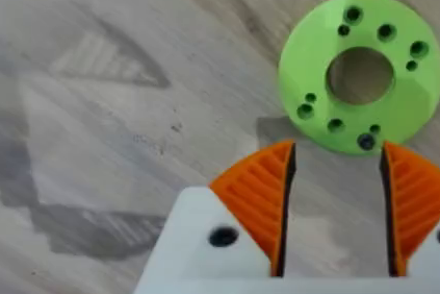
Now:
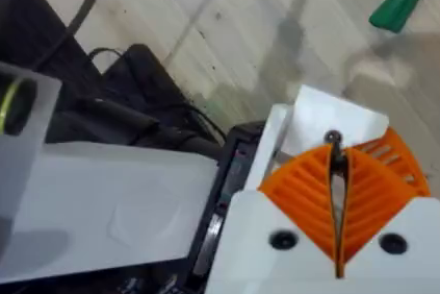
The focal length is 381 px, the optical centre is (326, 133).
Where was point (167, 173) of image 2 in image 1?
out of view
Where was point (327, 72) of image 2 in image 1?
out of view
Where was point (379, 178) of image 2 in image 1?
on the gripper
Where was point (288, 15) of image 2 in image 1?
out of view
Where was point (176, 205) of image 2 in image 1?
out of view
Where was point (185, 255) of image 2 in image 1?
out of view
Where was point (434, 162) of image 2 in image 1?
[175, 102]
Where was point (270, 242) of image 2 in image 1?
on the gripper
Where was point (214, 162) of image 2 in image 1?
out of view
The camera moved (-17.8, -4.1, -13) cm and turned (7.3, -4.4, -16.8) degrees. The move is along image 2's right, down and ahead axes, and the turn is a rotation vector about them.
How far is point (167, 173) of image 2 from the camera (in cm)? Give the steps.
Match in image 1: out of view, so can't triangulate
Estimated depth ≈ 19.1 cm
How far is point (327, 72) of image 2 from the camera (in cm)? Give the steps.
Match in image 1: out of view, so can't triangulate
Estimated depth ≈ 38.4 cm
